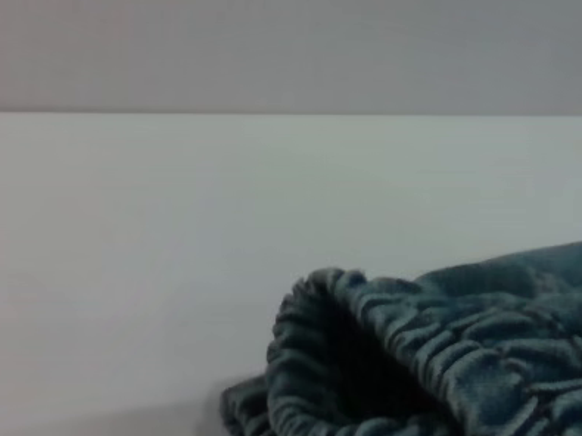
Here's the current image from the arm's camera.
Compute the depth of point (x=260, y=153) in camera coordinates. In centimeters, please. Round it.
It's roughly 40 cm from the lens.
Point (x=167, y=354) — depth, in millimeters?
It's roughly 278 mm from the lens.
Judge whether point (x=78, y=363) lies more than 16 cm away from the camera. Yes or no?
yes
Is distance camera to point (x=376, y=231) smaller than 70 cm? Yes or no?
yes
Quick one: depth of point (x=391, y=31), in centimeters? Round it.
Roughly 42 cm from the viewpoint.
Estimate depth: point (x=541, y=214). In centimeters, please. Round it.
Its depth is about 41 cm.
